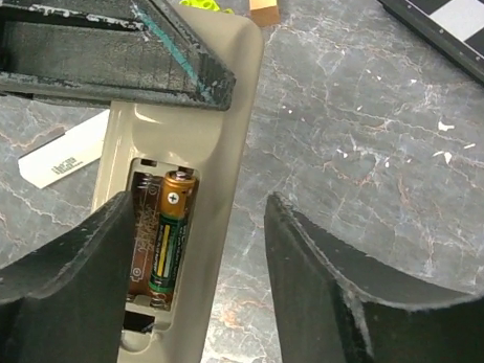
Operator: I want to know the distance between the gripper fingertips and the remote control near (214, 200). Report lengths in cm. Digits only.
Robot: 0.7
